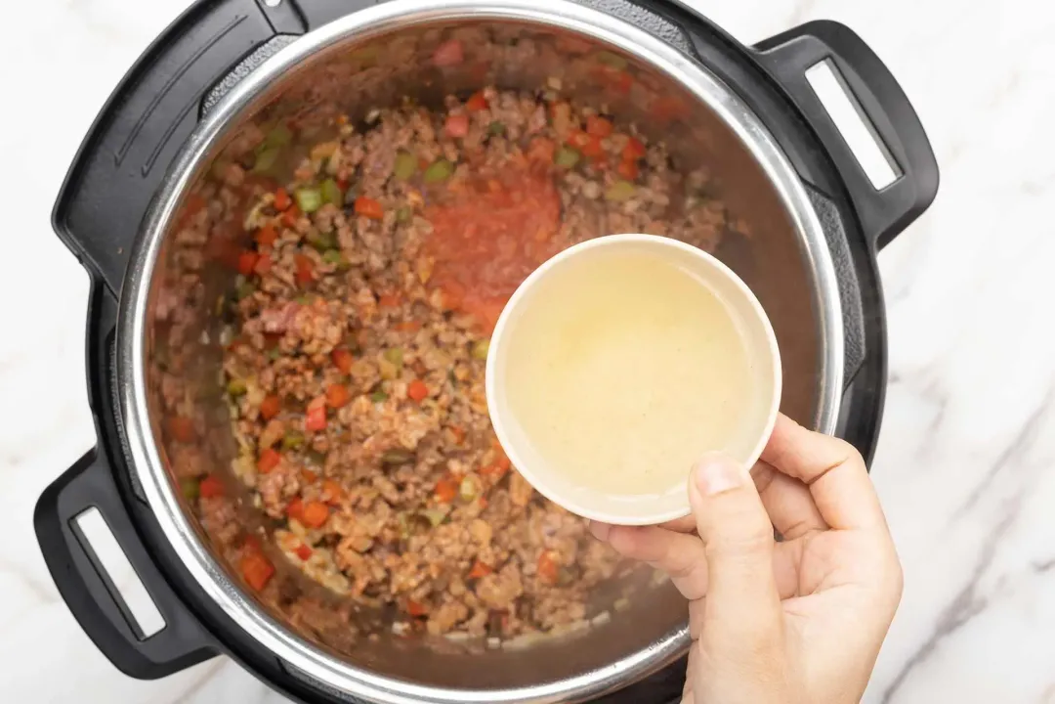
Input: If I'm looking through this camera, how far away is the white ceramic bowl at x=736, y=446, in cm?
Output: 34.6cm.
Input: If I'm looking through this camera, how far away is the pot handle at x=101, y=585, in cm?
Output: 41.1cm.
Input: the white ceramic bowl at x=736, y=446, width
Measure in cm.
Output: 8.4cm.
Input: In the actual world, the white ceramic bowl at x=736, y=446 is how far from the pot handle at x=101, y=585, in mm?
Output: 221mm.
